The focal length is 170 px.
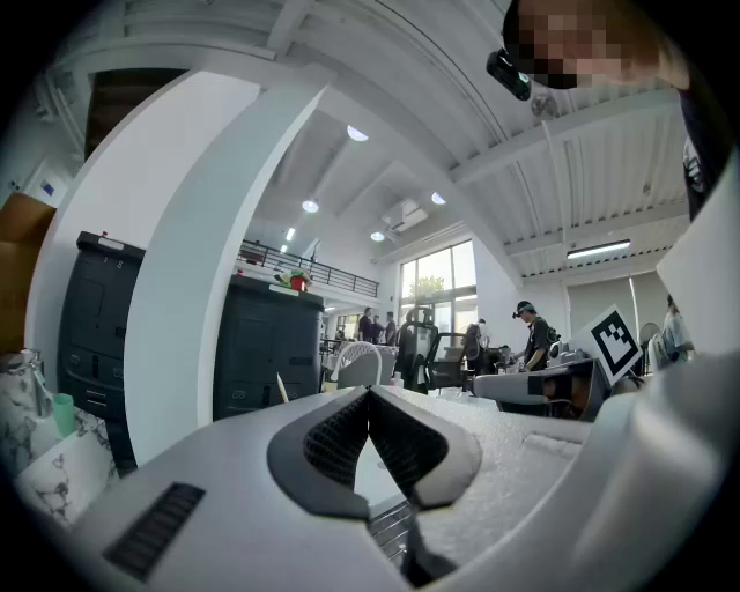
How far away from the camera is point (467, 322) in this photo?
4.912m

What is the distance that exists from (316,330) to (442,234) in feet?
18.598

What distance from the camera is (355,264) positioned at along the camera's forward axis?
7.028 m

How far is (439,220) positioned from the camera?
5.198m

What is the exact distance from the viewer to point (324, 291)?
6147 millimetres

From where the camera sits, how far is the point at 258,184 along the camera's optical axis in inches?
18.82

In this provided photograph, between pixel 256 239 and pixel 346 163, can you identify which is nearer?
pixel 346 163

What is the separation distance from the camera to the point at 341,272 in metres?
6.649

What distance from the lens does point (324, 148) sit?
11.949ft

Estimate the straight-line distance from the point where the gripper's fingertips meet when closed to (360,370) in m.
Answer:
0.949

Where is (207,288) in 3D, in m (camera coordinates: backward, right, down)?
(-0.339, -0.395, -0.021)

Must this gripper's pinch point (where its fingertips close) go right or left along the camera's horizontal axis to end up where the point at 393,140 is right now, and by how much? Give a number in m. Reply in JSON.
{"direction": "right", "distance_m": 0.198}

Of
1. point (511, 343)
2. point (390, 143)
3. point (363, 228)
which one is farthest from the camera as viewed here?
point (363, 228)

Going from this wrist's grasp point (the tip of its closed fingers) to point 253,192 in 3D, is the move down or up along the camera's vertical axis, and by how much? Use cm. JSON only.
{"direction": "up", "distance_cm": 39.5}

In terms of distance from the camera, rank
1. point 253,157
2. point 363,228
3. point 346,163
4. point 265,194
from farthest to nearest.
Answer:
point 363,228 > point 265,194 > point 346,163 > point 253,157

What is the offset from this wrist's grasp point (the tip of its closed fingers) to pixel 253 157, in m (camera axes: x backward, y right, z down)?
(-0.311, -0.384, -0.512)

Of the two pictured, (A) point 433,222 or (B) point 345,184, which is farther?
(A) point 433,222

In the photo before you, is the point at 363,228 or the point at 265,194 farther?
the point at 363,228

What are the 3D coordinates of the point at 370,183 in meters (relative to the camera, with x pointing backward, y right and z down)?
(-4.580, 0.072, -3.339)

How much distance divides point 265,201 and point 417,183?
485.1 centimetres

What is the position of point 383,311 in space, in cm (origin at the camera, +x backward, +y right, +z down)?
(-714.5, 62.5, 61.3)

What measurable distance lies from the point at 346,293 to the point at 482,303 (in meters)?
4.697

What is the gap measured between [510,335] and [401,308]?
3.973m

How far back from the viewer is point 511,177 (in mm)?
1391

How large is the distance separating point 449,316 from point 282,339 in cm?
564.7

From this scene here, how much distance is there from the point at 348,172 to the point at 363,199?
1.089m

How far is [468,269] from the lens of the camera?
5.119 meters
